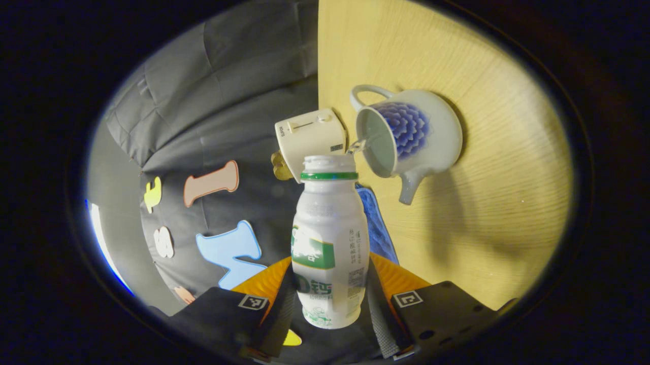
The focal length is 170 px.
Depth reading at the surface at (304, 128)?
33.5 cm
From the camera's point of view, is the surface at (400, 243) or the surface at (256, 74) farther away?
the surface at (256, 74)
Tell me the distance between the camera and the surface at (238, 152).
56.1 cm
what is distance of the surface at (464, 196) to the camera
12.4 cm
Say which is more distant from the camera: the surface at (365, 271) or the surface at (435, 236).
the surface at (435, 236)
